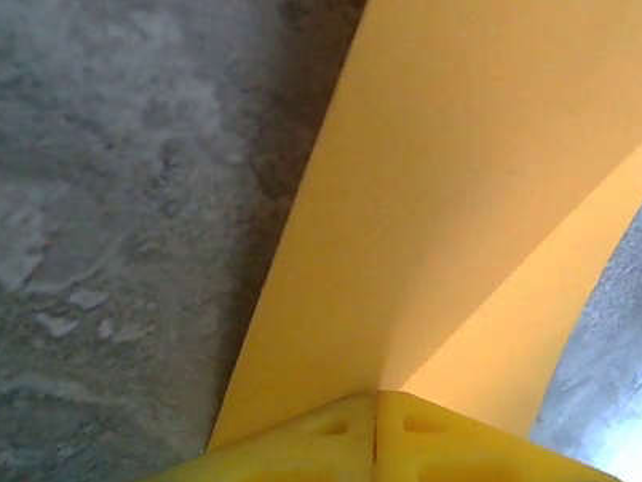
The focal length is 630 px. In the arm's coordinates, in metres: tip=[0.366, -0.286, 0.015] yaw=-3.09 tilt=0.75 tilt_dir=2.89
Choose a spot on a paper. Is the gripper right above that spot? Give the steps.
Paper: pixel (543, 94)
Spot straight below the gripper: (362, 420)
Offset right in the image ≈ 0.029 m
Offset up in the image ≈ 0.046 m
Image right, in the arm's axes = (cos(yaw), sin(yaw)) = (cos(-3.09), sin(-3.09)) = (-0.999, -0.052)
Image up, in the arm's axes = (-sin(yaw), cos(yaw)) = (0.052, -0.999)
Move = offset right × image right + offset up × image up = 0.029 × (-0.999, -0.052) + 0.046 × (0.052, -0.999) = (-0.027, -0.047) m
New position = tip + move = (0.366, -0.286) + (-0.027, -0.047) = (0.339, -0.333) m
Length of the move = √((-0.027)² + (-0.047)²) = 0.054 m
Lined up (within 0.02 m)? 0.054 ≥ 0.02, so no
